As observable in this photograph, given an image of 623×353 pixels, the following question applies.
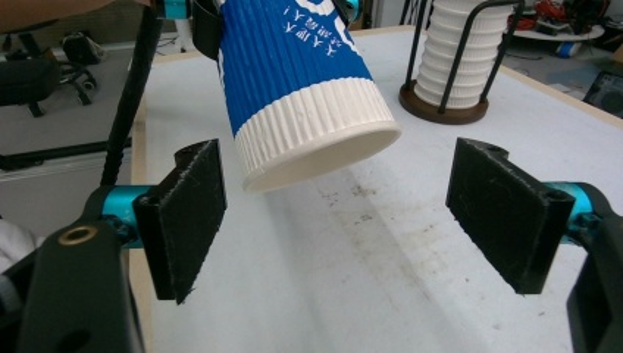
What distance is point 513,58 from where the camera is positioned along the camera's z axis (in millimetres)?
2380

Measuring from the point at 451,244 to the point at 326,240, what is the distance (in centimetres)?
9.3

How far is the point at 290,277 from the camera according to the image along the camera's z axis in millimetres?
216

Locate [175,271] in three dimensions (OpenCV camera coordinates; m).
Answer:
(-0.032, 0.023, 0.075)

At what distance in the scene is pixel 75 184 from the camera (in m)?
1.232

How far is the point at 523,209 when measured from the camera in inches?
2.79

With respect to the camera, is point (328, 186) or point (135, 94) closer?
point (328, 186)

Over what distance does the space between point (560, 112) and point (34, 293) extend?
0.501m

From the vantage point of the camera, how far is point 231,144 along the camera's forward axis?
0.332m

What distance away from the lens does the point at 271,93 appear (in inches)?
4.58

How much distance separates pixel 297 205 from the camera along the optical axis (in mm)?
267

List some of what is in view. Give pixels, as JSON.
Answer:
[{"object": "wire holder", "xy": [444, 103]}]

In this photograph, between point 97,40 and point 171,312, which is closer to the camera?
point 171,312

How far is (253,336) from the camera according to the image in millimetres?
187

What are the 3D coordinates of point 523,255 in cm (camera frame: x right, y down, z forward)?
(4.7, 1.8, 7.1)

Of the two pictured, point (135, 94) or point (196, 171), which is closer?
point (196, 171)

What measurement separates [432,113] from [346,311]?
257mm

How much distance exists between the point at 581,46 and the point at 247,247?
3391 millimetres
